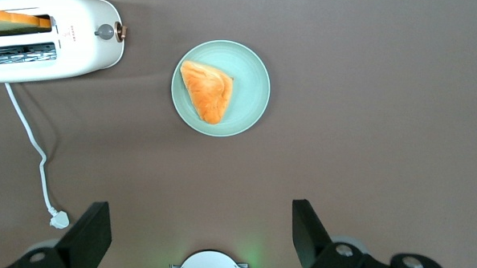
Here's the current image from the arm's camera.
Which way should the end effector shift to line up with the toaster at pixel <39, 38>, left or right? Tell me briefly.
Confirmed: left.
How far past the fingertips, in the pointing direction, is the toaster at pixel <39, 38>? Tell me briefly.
Roughly 32.5 cm ahead of the tips.
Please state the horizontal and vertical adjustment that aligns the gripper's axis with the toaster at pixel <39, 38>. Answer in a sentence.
It's 27.2 cm to the left and 9.2 cm up in the gripper's frame.
